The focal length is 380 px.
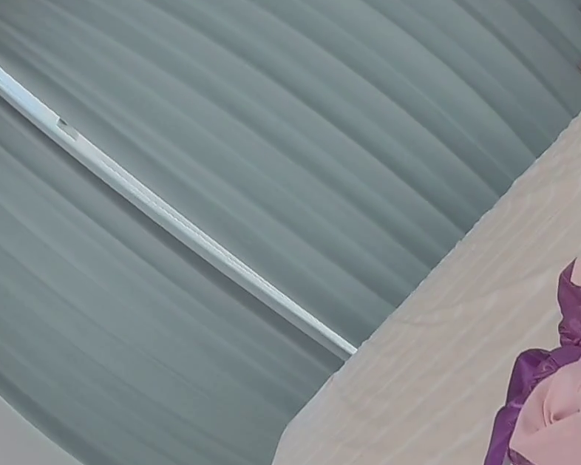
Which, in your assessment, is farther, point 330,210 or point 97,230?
point 97,230

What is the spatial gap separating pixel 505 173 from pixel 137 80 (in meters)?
1.407

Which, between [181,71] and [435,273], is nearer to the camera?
[435,273]

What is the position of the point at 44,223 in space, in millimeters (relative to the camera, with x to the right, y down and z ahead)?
(-1115, -94, 1683)

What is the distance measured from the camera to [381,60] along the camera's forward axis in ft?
4.282

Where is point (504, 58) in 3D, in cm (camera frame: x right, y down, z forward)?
(70.1, -65.4, 121.1)

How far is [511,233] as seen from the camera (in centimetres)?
67.4

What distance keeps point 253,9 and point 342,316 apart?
1181 mm

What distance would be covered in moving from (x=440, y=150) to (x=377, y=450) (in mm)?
1073

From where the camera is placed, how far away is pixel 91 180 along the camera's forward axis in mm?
1584

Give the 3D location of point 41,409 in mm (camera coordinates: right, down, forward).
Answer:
(-1462, 876, 1887)

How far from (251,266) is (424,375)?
0.999 m

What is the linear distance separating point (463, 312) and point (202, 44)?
1325 millimetres

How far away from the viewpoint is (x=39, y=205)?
5.492 feet

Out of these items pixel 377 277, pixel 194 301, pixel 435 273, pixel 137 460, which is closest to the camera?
pixel 435 273

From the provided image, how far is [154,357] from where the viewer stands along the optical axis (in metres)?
1.668

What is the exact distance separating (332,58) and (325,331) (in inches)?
38.80

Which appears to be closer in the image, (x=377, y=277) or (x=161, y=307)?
(x=377, y=277)

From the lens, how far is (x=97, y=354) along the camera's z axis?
1.739 metres

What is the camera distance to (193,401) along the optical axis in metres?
1.669

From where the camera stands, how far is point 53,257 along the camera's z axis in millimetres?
1702

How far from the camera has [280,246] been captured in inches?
57.60

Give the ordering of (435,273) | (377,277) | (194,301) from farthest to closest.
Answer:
(194,301) → (377,277) → (435,273)
